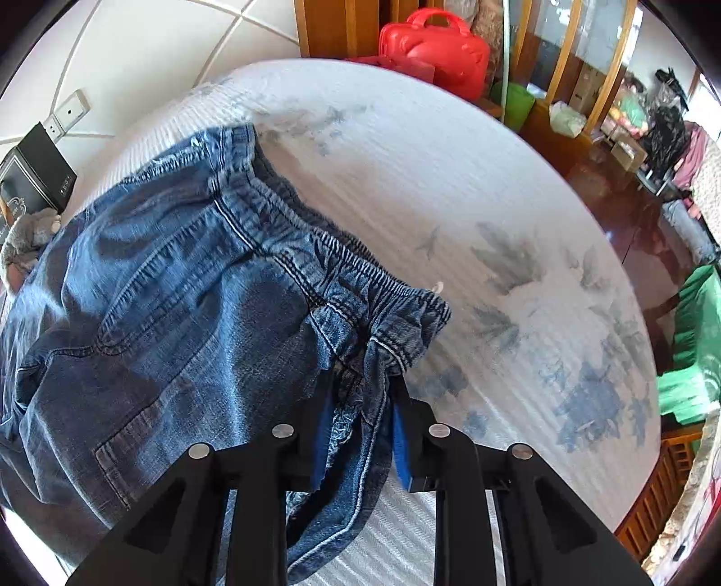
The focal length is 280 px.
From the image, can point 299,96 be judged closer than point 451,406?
No

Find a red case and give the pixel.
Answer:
(432, 49)

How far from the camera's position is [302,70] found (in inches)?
13.51

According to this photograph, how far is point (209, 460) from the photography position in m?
0.061

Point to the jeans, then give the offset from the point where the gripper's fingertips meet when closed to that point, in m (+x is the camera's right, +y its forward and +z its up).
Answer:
(180,315), offset (-0.116, 0.023, 0.030)

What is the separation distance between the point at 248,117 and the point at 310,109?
8.1 cm

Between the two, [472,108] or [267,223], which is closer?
[267,223]

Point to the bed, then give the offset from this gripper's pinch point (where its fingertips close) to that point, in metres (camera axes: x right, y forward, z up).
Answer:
(450, 180), offset (0.077, 0.079, 0.142)

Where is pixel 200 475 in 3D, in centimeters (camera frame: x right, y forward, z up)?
(-4.2, 5.4, -4.5)

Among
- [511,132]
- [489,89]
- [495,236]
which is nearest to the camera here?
[495,236]

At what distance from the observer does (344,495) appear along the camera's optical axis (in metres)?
0.110

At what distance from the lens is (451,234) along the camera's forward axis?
0.604ft

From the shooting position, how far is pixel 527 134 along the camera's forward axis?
2.907 feet

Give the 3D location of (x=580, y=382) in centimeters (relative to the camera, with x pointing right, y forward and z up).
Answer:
(15.0, 13.7, -5.2)

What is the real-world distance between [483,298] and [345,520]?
0.150 metres

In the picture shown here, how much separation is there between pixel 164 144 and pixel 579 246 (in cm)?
50.3

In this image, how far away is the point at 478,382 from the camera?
14.3cm

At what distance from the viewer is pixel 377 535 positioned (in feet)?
0.359

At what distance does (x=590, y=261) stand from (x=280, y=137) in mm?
319

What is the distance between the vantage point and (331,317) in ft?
0.453
